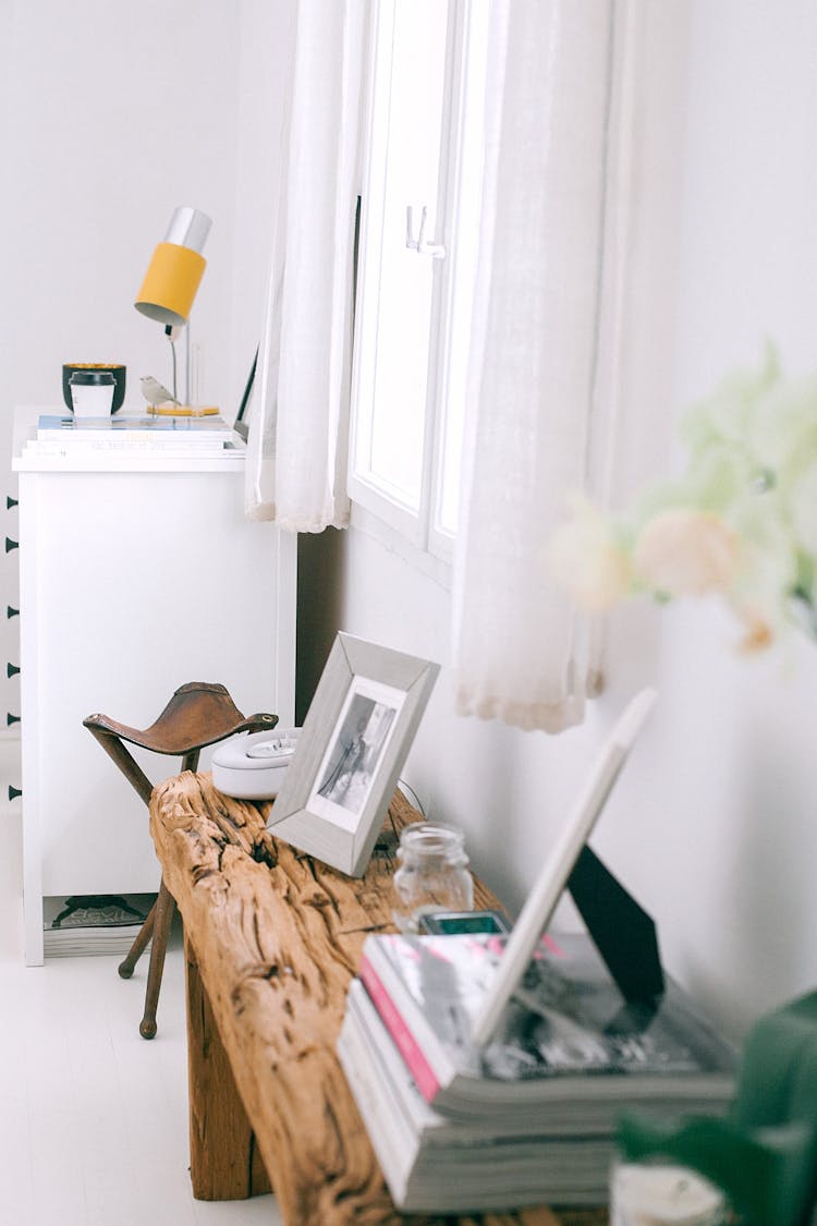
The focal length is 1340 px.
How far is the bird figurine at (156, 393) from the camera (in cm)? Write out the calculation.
Edges: (145, 376), (164, 406)
Real size ≈ 8.5 cm
Size in pixels = √((164 − 145)² + (406 − 376)²) = 36 px
Distance from the camera = focal length × real size ÷ size in pixels = 1340 × 8.5 ÷ 36 = 316.4 cm
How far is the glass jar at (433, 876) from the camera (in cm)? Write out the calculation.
Edges: (417, 823), (417, 932)
Real size ≈ 11.6 cm
Size in pixels = 932 − 823 = 109 px
Distance from the camera = focal length × real size ÷ size in pixels = 1340 × 11.6 ÷ 109 = 142.6 cm
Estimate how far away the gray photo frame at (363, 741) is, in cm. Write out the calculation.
Edges: (390, 649), (313, 857)
Real size ≈ 27.4 cm
Size in pixels = √((390 − 313)² + (857 − 649)²) = 222 px
Distance from the camera = focal length × real size ÷ size in pixels = 1340 × 27.4 ÷ 222 = 165.4 cm
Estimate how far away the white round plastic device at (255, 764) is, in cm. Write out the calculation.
Edges: (211, 757), (292, 756)
Real size ≈ 11.2 cm
Size in pixels = √((292 − 211)² + (757 − 756)²) = 81 px
Distance from the camera = focal length × real size ÷ size in pixels = 1340 × 11.2 ÷ 81 = 185.3 cm
